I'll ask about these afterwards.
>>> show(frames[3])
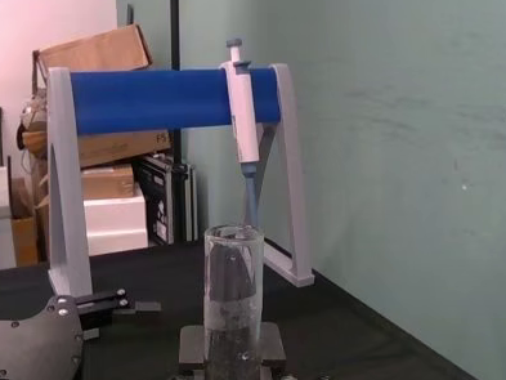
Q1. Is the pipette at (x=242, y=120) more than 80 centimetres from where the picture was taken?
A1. No

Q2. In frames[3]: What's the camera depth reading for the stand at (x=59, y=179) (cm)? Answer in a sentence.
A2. That's 49.9 centimetres.

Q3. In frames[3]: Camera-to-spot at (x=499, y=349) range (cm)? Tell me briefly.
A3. Approximately 81.6 centimetres.

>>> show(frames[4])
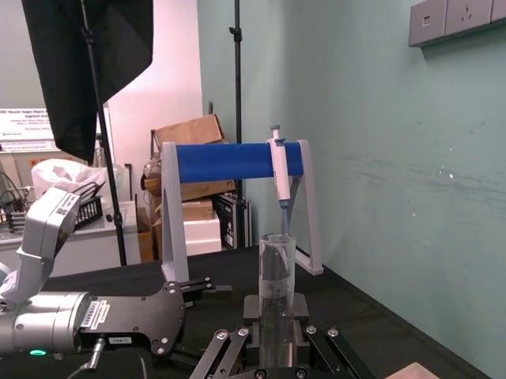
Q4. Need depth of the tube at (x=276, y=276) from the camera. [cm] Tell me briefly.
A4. Somewhere near 14.9 centimetres.

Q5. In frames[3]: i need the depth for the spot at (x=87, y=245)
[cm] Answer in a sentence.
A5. I'd estimate 51.2 centimetres.

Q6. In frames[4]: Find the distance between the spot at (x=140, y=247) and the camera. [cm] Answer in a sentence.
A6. The depth is 209.8 centimetres.

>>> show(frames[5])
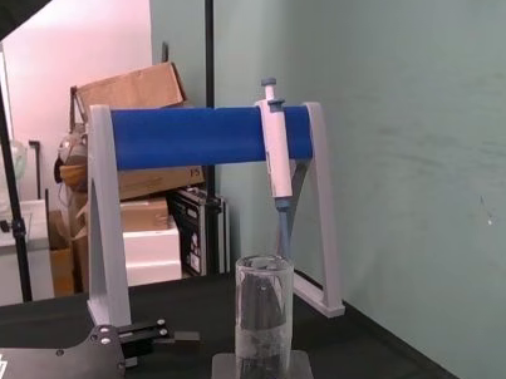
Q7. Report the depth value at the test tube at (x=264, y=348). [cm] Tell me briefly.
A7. Maybe 14.9 centimetres.

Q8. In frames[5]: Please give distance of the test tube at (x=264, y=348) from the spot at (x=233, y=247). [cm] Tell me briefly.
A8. Looks like 166.7 centimetres.

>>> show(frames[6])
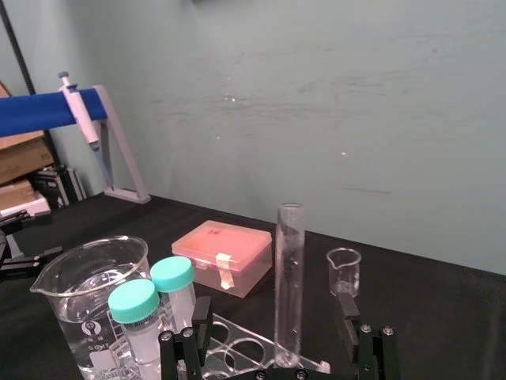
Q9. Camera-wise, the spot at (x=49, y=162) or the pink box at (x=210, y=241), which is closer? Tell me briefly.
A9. the pink box at (x=210, y=241)

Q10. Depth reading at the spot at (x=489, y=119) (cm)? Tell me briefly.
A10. Around 55.7 centimetres.

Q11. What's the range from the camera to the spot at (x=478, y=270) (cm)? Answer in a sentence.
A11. The camera is 39.5 centimetres from the spot at (x=478, y=270).

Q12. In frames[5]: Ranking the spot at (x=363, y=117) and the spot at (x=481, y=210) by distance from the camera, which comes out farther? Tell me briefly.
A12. The spot at (x=363, y=117), I'd say.

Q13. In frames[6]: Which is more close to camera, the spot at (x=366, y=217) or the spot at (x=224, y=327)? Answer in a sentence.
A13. That would be the spot at (x=224, y=327).

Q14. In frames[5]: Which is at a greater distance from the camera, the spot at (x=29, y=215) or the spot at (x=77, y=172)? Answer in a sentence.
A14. The spot at (x=77, y=172) is farther.

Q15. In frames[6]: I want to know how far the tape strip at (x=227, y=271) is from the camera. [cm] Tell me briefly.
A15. 39.3 centimetres from the camera.

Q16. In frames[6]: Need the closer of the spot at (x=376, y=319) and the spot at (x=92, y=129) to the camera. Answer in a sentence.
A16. That's the spot at (x=376, y=319).

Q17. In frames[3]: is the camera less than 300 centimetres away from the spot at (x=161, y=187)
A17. Yes

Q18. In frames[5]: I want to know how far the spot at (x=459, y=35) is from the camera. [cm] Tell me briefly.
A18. Somewhere near 82.3 centimetres.

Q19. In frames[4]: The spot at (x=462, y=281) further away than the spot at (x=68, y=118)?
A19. No

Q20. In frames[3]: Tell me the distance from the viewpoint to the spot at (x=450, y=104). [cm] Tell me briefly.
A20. Looks like 82.0 centimetres.

